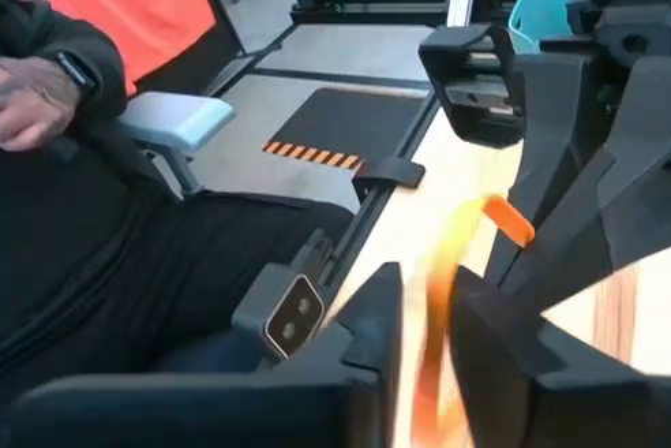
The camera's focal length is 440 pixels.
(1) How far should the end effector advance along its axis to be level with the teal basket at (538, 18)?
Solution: about 0.39 metres
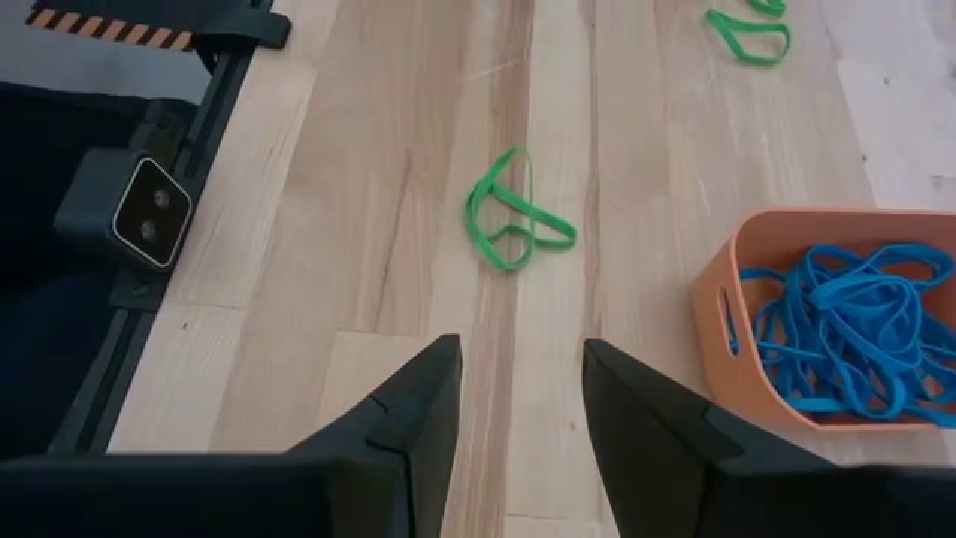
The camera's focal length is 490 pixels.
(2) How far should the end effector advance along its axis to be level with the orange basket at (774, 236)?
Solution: about 0.15 metres
